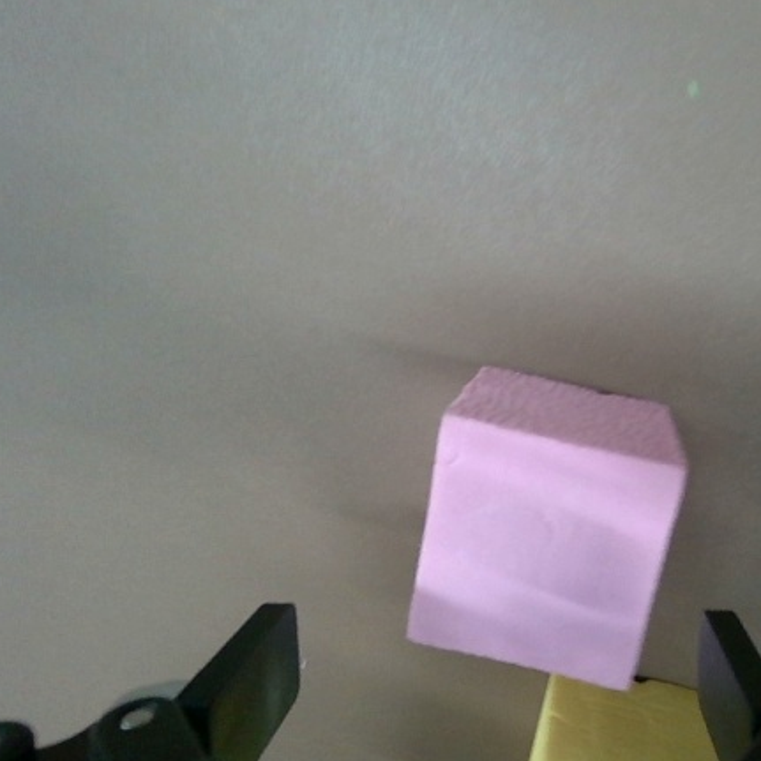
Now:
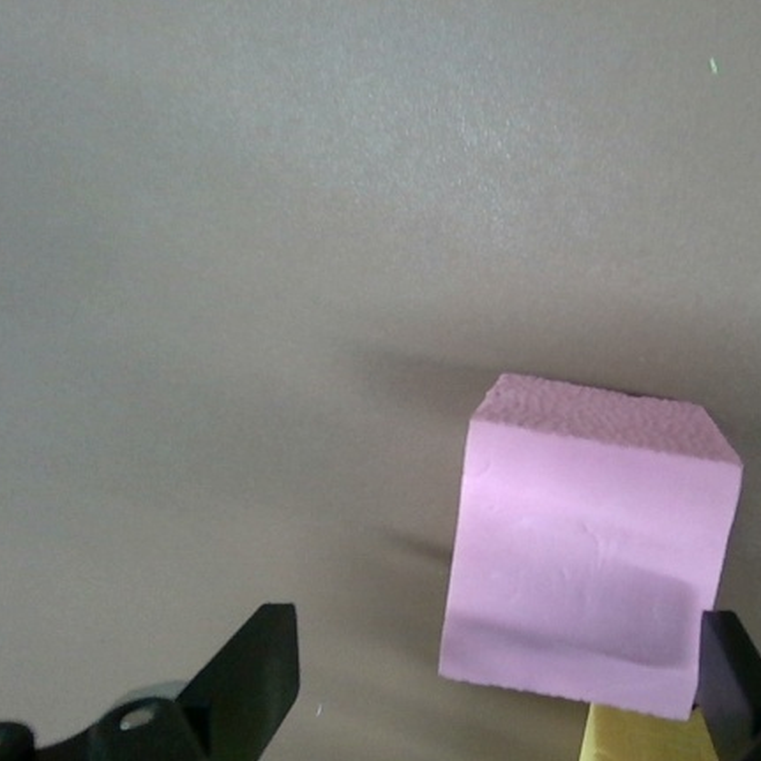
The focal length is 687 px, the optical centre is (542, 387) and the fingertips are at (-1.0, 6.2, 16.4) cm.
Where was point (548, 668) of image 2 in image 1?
[505, 638]
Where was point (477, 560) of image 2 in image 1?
[445, 539]
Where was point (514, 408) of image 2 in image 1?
[486, 404]
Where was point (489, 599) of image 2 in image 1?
[455, 575]
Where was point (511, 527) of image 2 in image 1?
[476, 511]
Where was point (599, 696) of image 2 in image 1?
[550, 666]
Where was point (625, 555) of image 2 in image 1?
[578, 542]
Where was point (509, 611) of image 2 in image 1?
[472, 586]
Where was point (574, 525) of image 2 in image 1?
[532, 513]
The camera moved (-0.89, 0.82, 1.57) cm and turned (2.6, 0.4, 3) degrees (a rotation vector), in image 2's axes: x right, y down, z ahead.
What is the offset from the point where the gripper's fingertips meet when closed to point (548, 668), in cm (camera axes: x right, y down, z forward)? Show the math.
Same point in image 1: (505, 638)
Lens distortion: small
Corrected for the turn = (505, 638) rotated by (-2.6, -0.4, -3) degrees = (514, 676)
Parallax in x = 514 - 548 = -34 px
Pixels from centre = 514 - 542 = -28 px
Depth = (focal length × move right - pixels from centre × move ahead) / parallax = (687 × (-0.89) - (-28) × 1.57) / (-34) = (-611.43 - (-43.96)) / (-34) = -567.47 / (-34) = 16.7 cm
Right of the camera = (x - centre x) × depth / focal length = (548 - 542) × 16.7 / 687 = 0.1 cm
Down from the camera = (y - centre y) × depth / focal length = (668 - 387) × 16.7 / 687 = 6.8 cm
From the fingertips = (right, down, depth) - fingertips = (0.1, 6.8, 16.7) - (-1.0, 6.2, 16.4) = (1.1, 0.6, 0.3) cm
Between the fingers? yes
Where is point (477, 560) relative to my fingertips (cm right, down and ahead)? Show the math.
Same point in image 1: (445, 539)
Lens distortion: small
Corrected for the turn = (445, 539) rotated by (-2.6, -0.4, -3) degrees = (448, 577)
Parallax in x = 448 - 477 = -29 px
Pixels from centre = 448 - 542 = -94 px
Depth = (focal length × move right - pixels from centre × move ahead) / parallax = (687 × (-0.89) - (-94) × 1.57) / (-29) = (-611.43 - (-147.58)) / (-29) = -463.85 / (-29) = 16.0 cm
Right of the camera = (x - centre x) × depth / focal length = (477 - 542) × 16.0 / 687 = -1.5 cm
Down from the camera = (y - centre y) × depth / focal length = (560 - 387) × 16.0 / 687 = 4.0 cm
From the fingertips = (right, down, depth) - fingertips = (-1.5, 4.0, 16.0) - (-1.0, 6.2, 16.4) = (-0.5, -2.2, -0.4) cm
Between the fingers? no
